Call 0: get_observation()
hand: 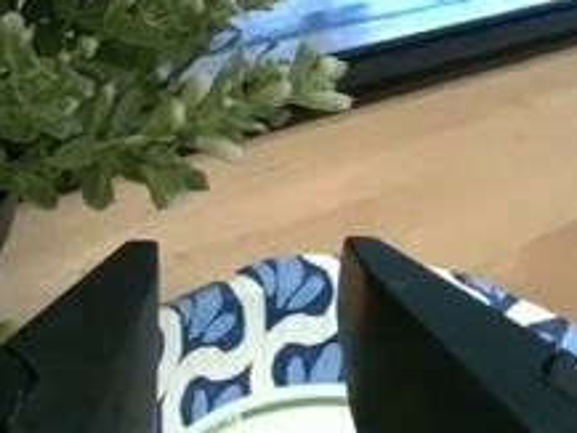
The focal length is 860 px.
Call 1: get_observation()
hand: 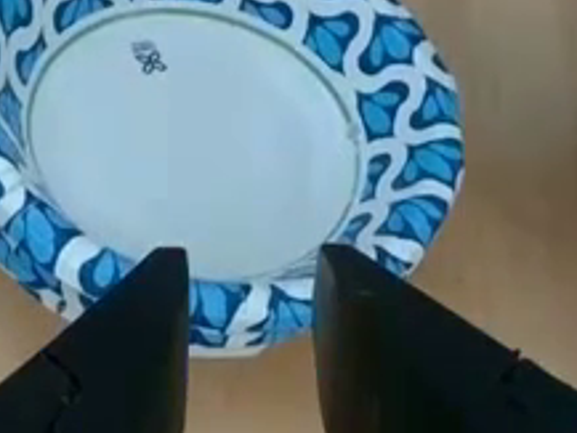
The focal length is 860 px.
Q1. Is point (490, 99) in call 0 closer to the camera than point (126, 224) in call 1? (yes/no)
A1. no

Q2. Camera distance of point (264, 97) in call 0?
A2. 15.5 centimetres

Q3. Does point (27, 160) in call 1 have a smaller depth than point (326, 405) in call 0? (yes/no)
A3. no

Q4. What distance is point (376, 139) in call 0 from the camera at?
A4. 38.5 centimetres

